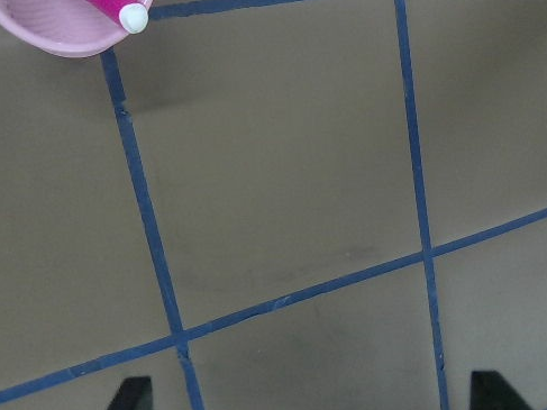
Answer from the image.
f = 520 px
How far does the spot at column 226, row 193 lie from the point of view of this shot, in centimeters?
41.1 centimeters
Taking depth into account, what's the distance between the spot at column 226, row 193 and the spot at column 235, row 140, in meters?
0.042 meters
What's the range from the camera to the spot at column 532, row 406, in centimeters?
58.5 centimeters
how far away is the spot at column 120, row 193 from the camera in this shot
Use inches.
15.1 inches
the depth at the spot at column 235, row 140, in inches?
16.0 inches
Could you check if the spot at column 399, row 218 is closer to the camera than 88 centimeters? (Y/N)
Y
